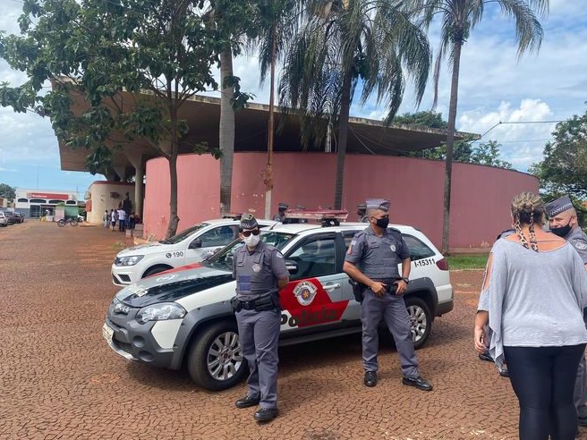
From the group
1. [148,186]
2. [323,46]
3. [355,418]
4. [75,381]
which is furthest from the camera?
[148,186]

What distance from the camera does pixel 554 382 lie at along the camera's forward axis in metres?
2.58

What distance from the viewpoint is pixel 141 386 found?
4535 mm

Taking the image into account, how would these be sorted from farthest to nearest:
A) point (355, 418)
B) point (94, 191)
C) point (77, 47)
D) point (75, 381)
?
point (94, 191) → point (77, 47) → point (75, 381) → point (355, 418)

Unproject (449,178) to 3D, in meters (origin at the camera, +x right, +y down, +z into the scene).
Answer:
(5.05, -1.34, 15.49)

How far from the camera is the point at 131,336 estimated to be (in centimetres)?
433

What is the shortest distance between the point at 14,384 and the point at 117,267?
4.06 metres

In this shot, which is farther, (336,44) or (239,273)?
(336,44)

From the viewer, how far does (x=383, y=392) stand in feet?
14.5

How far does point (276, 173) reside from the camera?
15.5 metres

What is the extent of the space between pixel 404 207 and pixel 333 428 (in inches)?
521

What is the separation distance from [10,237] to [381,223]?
26308mm

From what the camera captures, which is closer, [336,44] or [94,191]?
[336,44]

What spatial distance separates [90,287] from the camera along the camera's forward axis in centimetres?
977

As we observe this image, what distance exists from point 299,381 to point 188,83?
7.57m

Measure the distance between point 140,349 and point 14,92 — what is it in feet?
27.4

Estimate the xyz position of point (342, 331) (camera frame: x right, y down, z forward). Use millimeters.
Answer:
(536, 1224, 5257)

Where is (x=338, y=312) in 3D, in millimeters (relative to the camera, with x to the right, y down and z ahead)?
(488, 1000, 5167)

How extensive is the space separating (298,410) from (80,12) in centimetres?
941

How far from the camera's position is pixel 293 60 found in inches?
512

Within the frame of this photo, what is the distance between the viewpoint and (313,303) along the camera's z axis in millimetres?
4962

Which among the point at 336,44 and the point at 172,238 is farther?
the point at 336,44

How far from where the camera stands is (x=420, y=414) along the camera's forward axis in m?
3.96
